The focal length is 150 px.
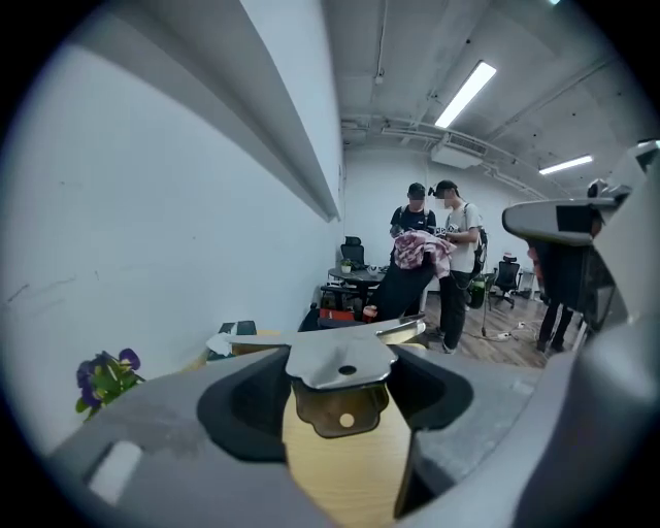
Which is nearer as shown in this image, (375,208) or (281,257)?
(281,257)

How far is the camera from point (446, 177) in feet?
8.337

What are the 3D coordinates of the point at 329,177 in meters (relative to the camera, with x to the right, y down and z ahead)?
(-0.024, -0.747, 1.193)

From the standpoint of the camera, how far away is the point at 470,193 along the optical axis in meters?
2.523

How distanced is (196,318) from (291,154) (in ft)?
2.642

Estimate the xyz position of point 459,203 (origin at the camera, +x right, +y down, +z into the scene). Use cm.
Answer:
(118.1, -59.3, 115.3)

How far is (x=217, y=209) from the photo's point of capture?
1.132ft

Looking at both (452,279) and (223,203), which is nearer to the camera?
(223,203)

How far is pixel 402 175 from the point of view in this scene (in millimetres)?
2651

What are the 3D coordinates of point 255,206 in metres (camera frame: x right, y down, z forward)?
(-0.285, -0.224, 0.521)

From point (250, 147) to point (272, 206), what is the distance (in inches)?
10.45

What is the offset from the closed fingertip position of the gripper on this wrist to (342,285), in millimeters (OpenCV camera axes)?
(142, 204, 2092)

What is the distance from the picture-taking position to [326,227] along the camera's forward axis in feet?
7.055

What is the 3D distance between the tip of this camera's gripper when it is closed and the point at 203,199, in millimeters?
427

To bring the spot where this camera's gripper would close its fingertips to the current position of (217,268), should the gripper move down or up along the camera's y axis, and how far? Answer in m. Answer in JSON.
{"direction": "up", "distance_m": 0.050}

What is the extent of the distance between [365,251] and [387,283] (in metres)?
1.958

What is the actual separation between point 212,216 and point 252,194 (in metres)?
0.202

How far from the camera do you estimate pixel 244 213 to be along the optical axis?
46.6cm

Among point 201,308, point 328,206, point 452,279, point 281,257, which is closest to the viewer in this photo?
point 201,308

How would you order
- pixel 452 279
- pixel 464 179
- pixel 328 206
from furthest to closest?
1. pixel 464 179
2. pixel 328 206
3. pixel 452 279

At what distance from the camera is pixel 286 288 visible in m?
0.865

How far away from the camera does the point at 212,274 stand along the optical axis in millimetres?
350

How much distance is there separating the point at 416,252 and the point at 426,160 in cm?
308.6

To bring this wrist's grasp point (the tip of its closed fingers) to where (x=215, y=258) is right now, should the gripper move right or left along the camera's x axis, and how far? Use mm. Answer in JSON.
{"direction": "left", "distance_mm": 319}

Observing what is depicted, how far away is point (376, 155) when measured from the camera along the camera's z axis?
8.628ft

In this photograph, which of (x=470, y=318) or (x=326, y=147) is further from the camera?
(x=470, y=318)

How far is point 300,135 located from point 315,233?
1008 mm
